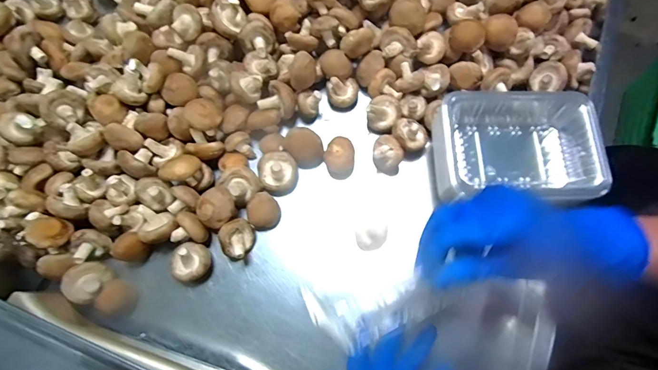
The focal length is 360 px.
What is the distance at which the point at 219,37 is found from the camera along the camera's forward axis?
0.529m

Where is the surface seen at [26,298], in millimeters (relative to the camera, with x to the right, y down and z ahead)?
(-319, 121, 405)

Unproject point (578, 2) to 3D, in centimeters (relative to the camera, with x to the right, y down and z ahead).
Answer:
(37.8, -27.6, 53.2)

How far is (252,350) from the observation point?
17.45 inches

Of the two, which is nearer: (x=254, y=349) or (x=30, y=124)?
(x=254, y=349)

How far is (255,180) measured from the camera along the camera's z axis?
0.481m

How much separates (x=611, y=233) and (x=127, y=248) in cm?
50.5

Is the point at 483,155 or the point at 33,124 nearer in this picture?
the point at 483,155

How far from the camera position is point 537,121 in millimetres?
461

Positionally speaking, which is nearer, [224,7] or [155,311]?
[155,311]

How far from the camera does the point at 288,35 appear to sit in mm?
528

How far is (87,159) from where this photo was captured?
1.629 feet

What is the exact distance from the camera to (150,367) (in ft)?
1.192

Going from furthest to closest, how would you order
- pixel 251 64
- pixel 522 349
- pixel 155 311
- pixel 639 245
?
1. pixel 251 64
2. pixel 155 311
3. pixel 522 349
4. pixel 639 245

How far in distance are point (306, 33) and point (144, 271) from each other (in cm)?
38.4

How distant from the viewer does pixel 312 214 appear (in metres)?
0.513

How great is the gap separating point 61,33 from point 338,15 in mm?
422

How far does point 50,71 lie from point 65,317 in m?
0.367

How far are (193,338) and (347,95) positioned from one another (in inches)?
14.96

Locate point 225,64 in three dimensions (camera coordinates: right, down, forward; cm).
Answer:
(-13.5, -16.0, 50.0)

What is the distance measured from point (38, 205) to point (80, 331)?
183mm

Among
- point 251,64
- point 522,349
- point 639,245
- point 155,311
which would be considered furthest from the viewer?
point 251,64

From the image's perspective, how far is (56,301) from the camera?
42.9cm
